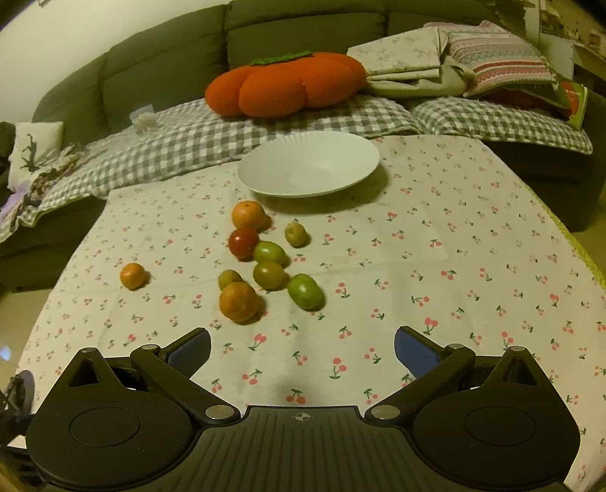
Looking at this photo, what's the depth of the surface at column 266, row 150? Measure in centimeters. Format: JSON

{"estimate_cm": 45.6}

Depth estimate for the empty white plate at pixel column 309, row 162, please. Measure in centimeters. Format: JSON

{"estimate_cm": 45.7}

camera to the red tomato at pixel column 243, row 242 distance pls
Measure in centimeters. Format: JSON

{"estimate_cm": 31.0}

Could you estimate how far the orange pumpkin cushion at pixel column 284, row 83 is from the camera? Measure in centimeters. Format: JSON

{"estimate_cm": 45.1}

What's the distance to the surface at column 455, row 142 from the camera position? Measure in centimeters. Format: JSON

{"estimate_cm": 44.8}

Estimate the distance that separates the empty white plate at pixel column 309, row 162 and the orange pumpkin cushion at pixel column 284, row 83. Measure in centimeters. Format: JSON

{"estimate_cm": 17.2}

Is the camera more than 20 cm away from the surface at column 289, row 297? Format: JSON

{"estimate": true}

